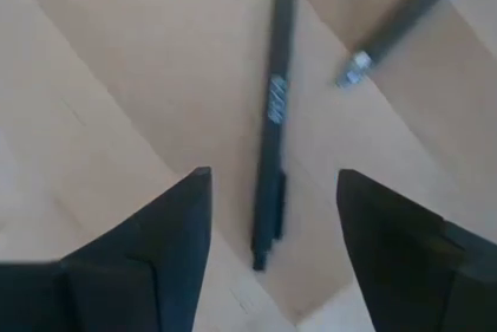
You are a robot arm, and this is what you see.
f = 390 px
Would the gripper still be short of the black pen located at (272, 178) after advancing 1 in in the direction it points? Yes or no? Yes.
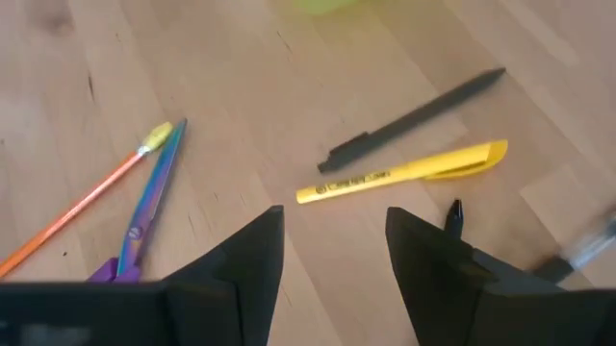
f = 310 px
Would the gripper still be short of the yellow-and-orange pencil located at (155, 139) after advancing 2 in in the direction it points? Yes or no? Yes.
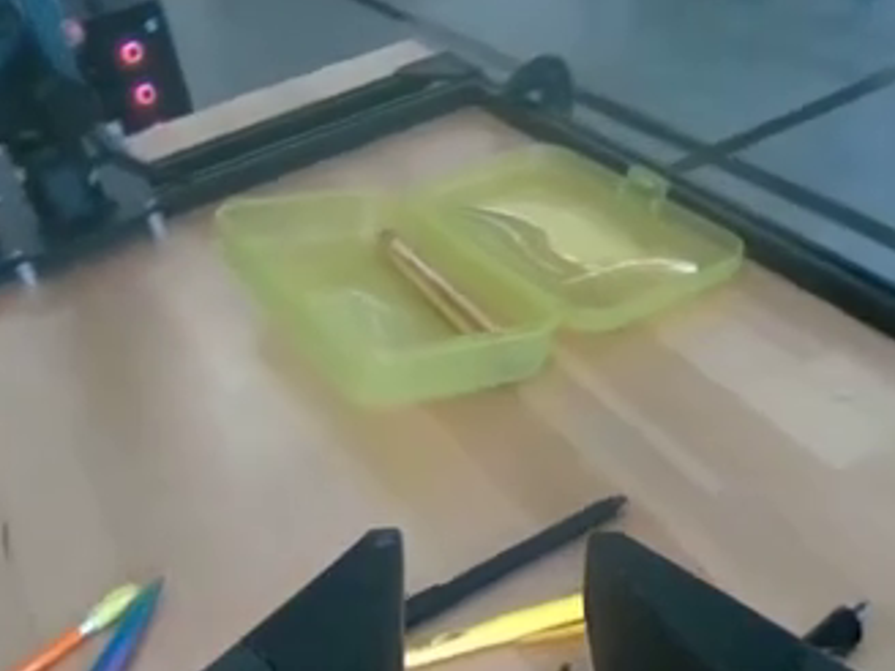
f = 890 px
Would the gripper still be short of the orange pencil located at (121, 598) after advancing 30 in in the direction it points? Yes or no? No.
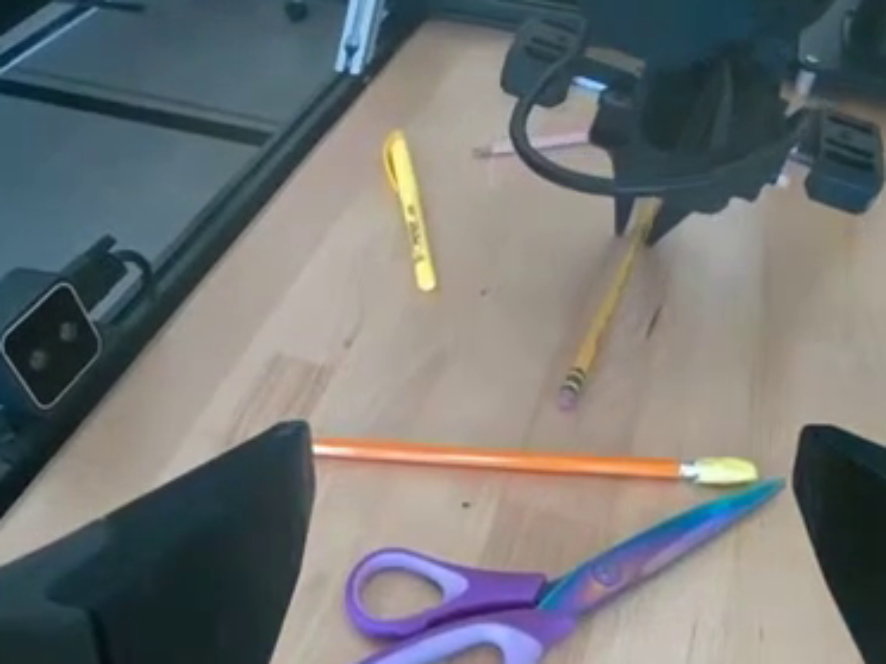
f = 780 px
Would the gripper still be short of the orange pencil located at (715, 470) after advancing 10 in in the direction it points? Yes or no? No.
